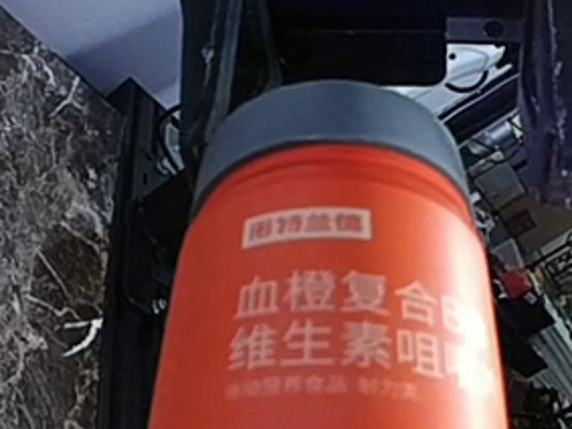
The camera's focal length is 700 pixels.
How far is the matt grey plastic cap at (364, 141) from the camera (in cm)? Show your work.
True size ≈ 4.2 cm
Edge pixels: (209, 147), (451, 138)
Apparent size = √((451 − 209)² + (147 − 138)²) = 242 px
Depth = focal length × true size ÷ apparent size = 700 × 4.2 ÷ 242 = 12.1 cm
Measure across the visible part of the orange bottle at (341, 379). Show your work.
True size ≈ 4.6 cm
Edge pixels: (158, 379), (500, 379)
Apparent size = 500 − 158 = 342 px
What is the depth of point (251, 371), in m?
0.080
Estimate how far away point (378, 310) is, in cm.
8.4
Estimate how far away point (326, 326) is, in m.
0.082
